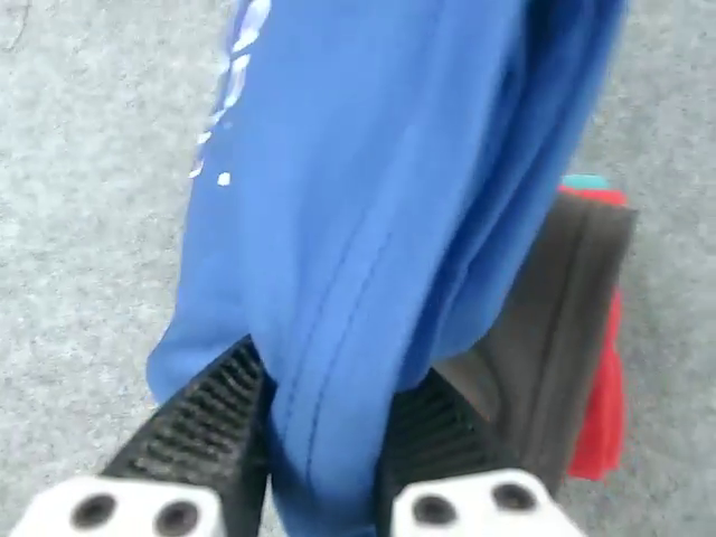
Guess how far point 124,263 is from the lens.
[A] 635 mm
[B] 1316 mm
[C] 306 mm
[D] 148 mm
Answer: [C]
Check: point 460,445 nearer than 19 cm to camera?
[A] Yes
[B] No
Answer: [A]
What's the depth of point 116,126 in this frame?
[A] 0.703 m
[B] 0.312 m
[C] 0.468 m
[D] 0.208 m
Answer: [B]
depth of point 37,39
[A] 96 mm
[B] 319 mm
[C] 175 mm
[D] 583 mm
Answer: [B]
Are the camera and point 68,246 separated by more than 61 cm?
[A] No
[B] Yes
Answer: [A]
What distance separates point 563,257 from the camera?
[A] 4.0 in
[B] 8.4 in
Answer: [B]
